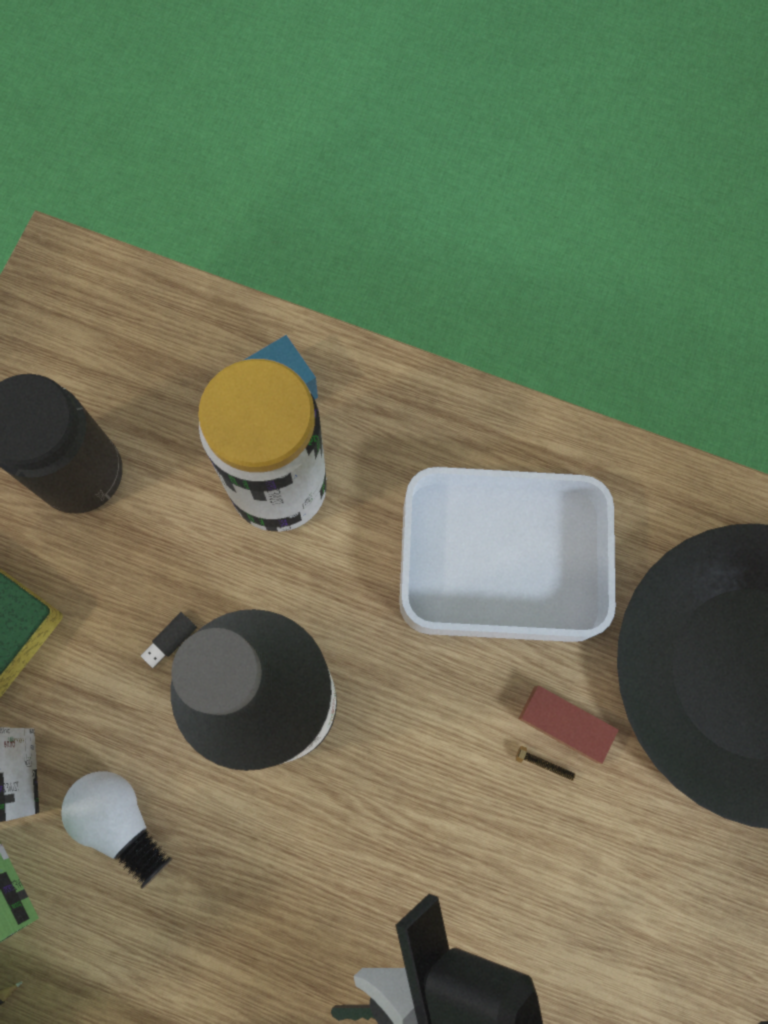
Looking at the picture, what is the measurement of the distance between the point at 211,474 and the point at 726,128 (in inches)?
47.44

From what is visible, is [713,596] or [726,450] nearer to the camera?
[713,596]

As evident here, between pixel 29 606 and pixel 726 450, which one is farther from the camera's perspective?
pixel 726 450

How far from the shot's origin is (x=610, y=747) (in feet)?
2.01

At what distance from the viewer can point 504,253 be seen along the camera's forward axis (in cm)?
138.5

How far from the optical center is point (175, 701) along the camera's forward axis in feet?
1.38

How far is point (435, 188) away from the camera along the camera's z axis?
1.41 m

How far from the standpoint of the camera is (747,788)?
596 mm

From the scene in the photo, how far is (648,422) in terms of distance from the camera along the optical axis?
132.5 centimetres

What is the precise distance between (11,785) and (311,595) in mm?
222

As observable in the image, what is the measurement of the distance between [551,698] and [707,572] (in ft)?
0.47

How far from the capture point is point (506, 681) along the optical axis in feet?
2.03

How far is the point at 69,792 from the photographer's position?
1.838 ft

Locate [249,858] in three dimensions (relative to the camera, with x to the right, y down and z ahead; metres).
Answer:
(-0.087, 0.225, 0.587)

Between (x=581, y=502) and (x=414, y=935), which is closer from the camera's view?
(x=414, y=935)

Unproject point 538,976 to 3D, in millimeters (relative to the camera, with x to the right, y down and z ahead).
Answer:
(98, 296, 575)

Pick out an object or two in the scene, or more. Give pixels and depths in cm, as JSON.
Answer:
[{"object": "jar", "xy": [265, 443], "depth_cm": 49.5}, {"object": "tray", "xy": [507, 555], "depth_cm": 63.9}]

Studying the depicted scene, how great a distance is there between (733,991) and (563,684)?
21.7 centimetres
